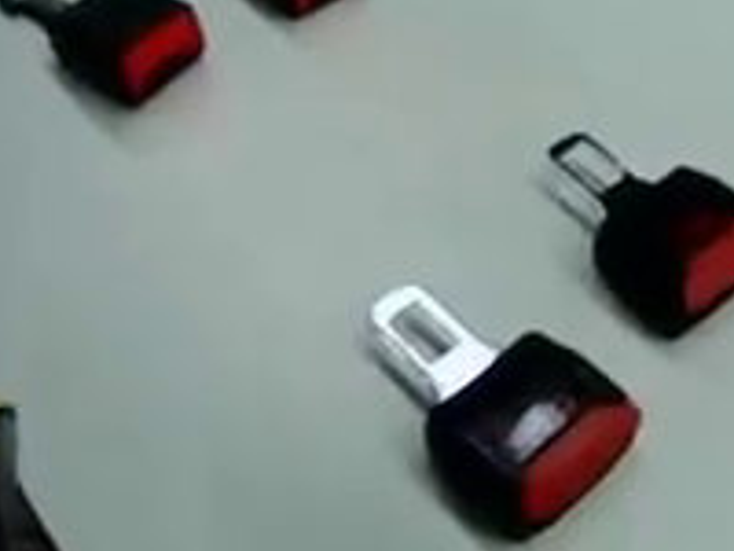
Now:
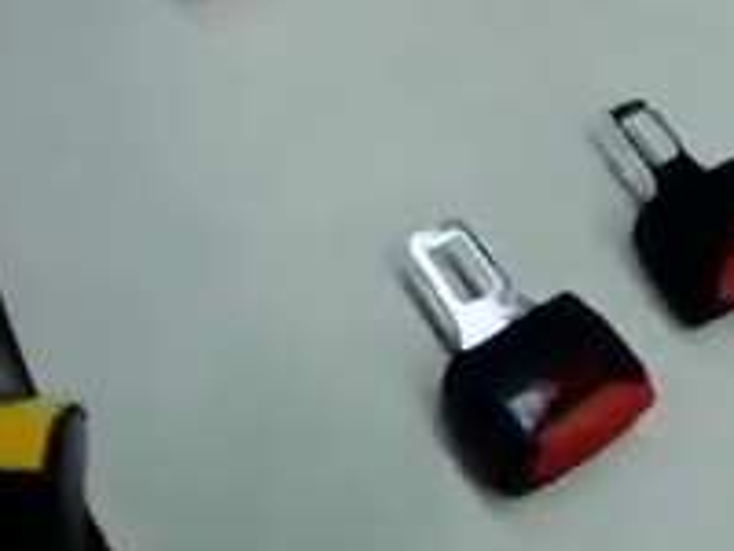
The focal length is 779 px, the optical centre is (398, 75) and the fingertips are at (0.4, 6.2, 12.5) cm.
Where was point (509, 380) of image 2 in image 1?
[491, 427]
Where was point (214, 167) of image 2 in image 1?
[174, 281]
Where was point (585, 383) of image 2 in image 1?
[567, 416]
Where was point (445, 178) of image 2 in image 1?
[399, 247]
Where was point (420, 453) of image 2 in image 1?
[412, 512]
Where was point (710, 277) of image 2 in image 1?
[676, 287]
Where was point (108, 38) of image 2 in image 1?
[58, 181]
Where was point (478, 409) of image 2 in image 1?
[465, 460]
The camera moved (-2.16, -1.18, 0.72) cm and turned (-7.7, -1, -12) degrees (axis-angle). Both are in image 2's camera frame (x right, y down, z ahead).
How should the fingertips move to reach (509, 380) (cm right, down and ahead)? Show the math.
Match in image 1: (491, 427)
Lens distortion: too large to triangulate
Depth by eye: about 20.0 cm
Right of the camera: about 3.1 cm
Down from the camera: about 8.3 cm
Offset = (right, down, depth) - fingertips = (3.1, 8.3, 20.0) - (0.4, 6.2, 12.5) = (2.7, 2.1, 7.5) cm
Would closing now pinch that exact spot? no
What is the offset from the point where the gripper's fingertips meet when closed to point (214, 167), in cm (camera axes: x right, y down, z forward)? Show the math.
Match in image 1: (174, 281)
Lens distortion: too large to triangulate
Depth by eye: about 26.6 cm
Right of the camera = (x - centre x) * depth / focal length = (214 - 398) * 26.6 / 779 = -6.3 cm
Down from the camera = (y - centre y) * depth / focal length = (167 - 75) * 26.6 / 779 = 3.1 cm
Offset = (right, down, depth) - fingertips = (-6.3, 3.1, 26.6) - (0.4, 6.2, 12.5) = (-6.7, -3.1, 14.1) cm
Would closing now pinch that exact spot? no
